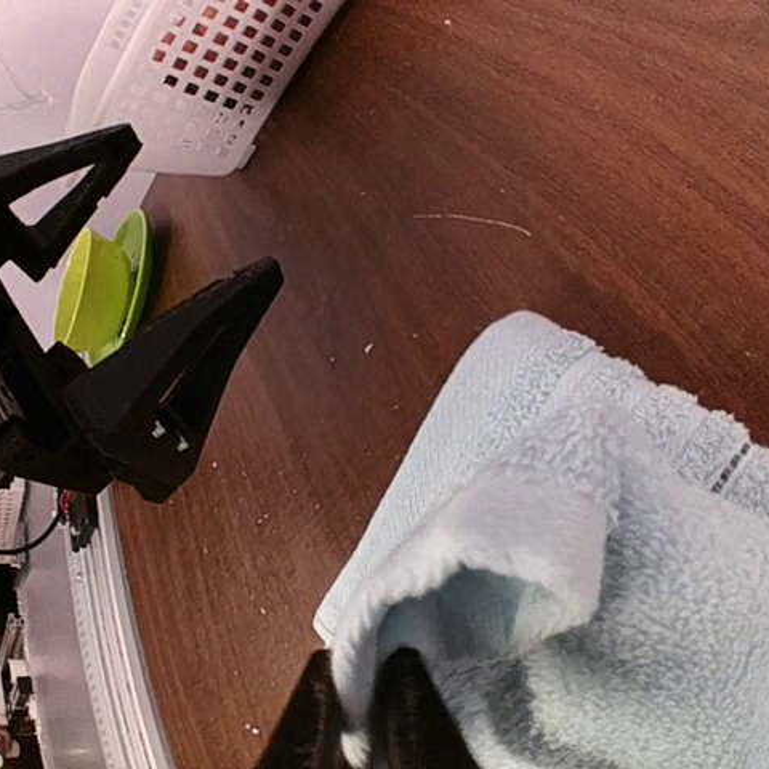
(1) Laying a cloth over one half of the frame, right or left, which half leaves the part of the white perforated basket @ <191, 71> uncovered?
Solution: right
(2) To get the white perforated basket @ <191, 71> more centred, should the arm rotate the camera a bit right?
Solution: no
